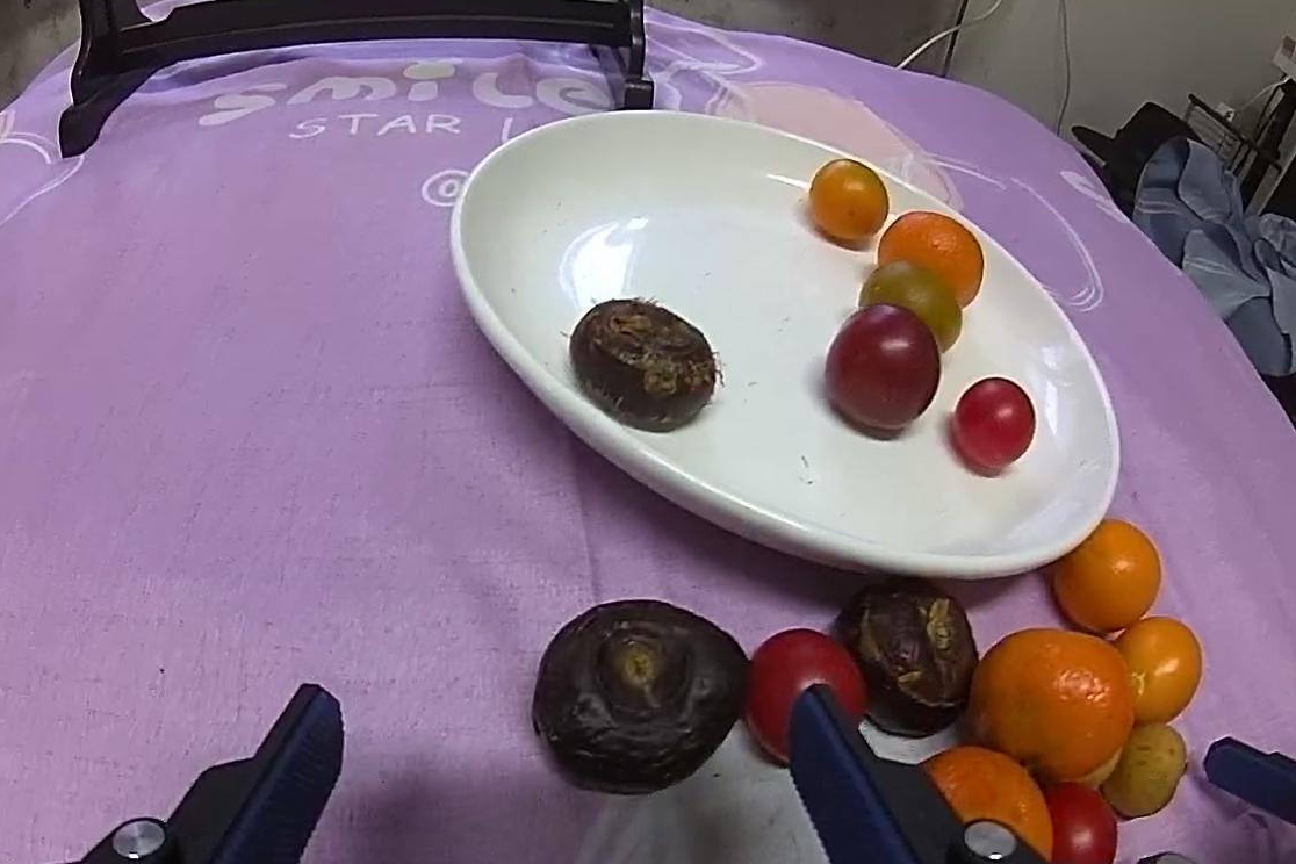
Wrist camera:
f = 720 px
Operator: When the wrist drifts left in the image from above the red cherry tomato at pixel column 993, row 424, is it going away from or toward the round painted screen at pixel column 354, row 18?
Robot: Toward
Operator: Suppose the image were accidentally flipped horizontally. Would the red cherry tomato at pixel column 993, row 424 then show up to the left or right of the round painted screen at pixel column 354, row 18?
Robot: Left
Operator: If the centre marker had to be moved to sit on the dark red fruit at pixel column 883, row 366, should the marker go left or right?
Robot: Right
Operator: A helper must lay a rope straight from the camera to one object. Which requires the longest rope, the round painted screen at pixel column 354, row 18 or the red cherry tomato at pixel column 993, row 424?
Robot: The round painted screen
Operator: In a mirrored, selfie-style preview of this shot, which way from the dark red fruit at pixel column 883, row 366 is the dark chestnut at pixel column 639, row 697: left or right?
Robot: Right
